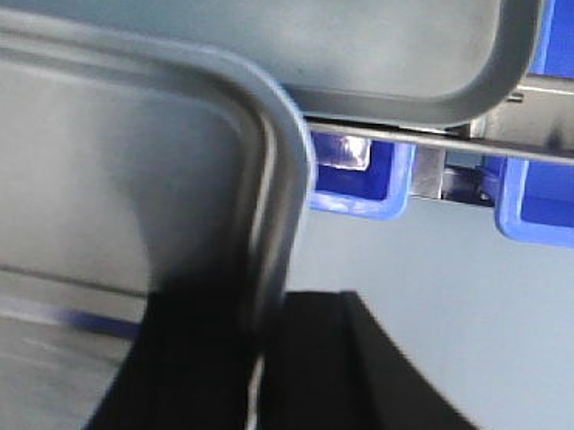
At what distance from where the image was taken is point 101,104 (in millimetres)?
128

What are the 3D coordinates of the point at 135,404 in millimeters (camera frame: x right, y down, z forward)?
(-17, 21, 89)

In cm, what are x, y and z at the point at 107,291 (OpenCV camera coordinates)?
(-3.2, 1.4, 13.8)

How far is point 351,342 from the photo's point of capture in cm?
10.0

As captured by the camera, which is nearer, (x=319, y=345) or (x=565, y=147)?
(x=319, y=345)

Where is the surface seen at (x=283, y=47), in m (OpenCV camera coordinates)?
(-0.001, -0.062, 0.276)

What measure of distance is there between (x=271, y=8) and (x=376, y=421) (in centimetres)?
21.5

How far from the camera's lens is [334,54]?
0.912 ft

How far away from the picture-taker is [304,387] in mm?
94

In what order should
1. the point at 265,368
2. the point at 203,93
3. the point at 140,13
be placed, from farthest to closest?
1. the point at 140,13
2. the point at 203,93
3. the point at 265,368

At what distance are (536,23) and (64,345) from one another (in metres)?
0.20

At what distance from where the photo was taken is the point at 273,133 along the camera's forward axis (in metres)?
0.12

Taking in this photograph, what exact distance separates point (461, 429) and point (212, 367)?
3.1cm

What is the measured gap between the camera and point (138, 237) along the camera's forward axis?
133mm

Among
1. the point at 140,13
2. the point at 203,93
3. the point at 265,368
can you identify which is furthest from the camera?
the point at 140,13

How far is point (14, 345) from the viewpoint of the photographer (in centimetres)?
15.0

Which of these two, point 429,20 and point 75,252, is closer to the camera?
point 75,252

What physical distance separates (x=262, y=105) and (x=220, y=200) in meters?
0.02

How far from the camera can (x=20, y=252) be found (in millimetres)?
138

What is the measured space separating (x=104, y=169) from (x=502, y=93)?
18.2cm

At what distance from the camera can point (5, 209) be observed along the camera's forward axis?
13.6 cm
